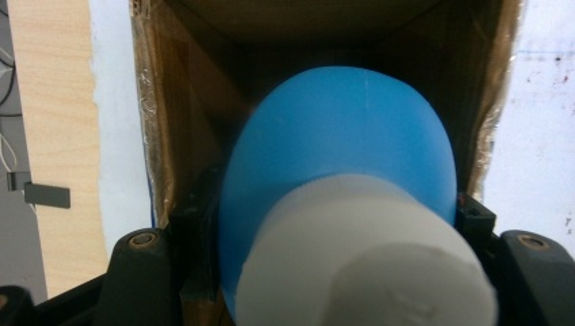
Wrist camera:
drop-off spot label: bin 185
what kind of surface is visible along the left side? a light wood tabletop
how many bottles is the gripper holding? just one
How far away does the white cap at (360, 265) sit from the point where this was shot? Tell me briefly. Maybe 2.1in.
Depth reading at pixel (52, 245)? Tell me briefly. Looks like 11.9in.
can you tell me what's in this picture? a black gripper is holding a blue bottle with a whitish cap over an open cardboard box on a table.
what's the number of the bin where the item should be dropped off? bin 185
